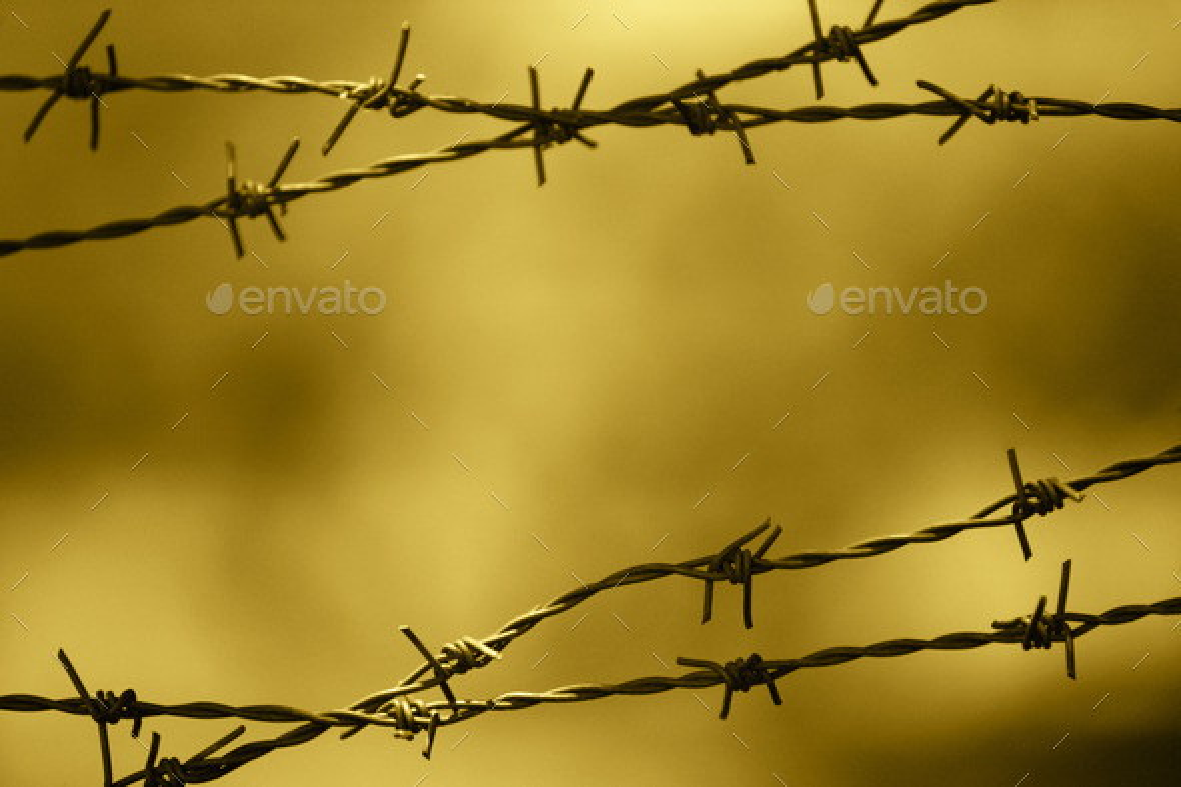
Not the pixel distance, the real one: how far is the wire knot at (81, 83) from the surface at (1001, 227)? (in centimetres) roughly 28 cm
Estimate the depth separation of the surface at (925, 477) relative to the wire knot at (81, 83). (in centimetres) It's 12 cm deeper.
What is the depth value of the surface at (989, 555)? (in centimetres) Looks like 49 cm.
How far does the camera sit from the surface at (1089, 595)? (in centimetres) It's roughly 49 cm from the lens.
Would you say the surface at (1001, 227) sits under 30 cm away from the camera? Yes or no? No
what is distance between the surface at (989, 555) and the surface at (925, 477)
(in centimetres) Estimated: 3 cm.
